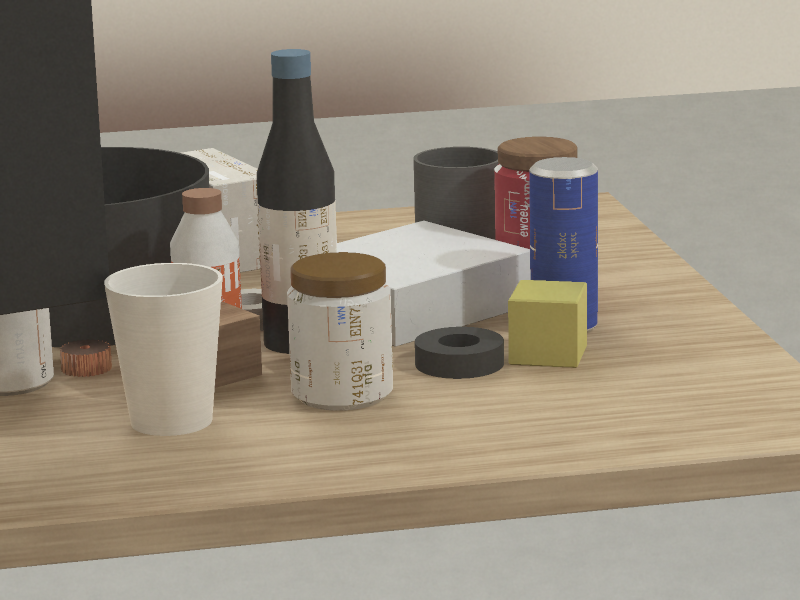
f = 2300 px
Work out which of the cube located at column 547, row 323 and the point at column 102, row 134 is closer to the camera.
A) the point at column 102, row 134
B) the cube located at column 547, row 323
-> B
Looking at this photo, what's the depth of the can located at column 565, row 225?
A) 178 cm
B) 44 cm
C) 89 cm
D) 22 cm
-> A
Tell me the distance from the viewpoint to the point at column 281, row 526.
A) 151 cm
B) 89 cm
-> A
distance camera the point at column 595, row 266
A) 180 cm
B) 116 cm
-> A
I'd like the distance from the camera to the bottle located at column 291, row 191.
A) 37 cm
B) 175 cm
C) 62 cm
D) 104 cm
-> B
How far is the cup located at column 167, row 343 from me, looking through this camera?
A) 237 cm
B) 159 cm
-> B
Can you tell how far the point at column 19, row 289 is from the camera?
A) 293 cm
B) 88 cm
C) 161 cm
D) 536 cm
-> C
